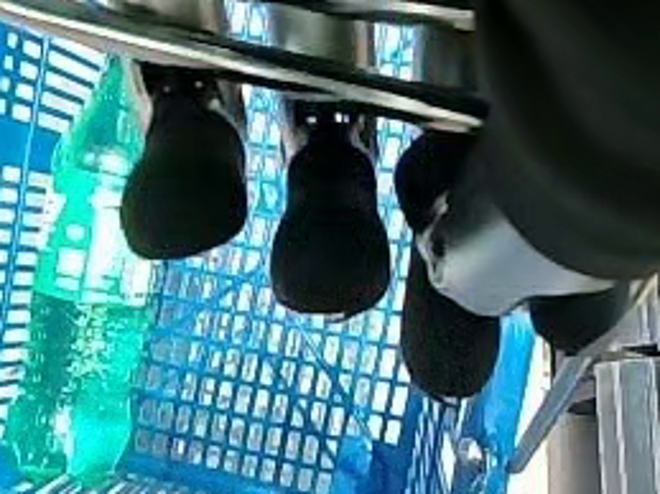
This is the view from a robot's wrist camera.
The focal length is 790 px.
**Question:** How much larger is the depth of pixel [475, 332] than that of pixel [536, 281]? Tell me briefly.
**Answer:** By about 3.0 cm.

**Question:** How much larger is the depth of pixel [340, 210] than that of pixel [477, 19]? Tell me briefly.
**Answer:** By about 5.9 cm.

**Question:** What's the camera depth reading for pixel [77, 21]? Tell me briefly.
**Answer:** 10.7 cm or so.

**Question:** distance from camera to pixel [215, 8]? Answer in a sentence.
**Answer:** Pixel [215, 8] sits about 11.0 cm away.

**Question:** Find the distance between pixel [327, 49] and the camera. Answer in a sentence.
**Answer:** I'd say 11.3 cm.

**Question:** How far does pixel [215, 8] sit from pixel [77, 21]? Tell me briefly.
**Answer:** approx 1.8 cm

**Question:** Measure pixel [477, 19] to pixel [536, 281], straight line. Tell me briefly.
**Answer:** Looks like 3.6 cm.

